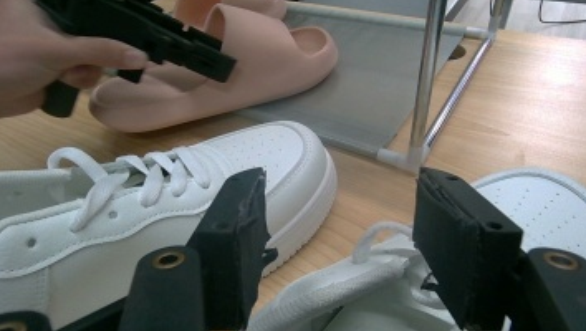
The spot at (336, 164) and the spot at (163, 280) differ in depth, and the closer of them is the spot at (163, 280).
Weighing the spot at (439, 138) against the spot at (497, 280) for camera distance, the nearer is the spot at (497, 280).
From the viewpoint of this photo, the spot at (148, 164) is 20.9 centimeters away.
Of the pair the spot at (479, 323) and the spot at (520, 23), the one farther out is the spot at (520, 23).
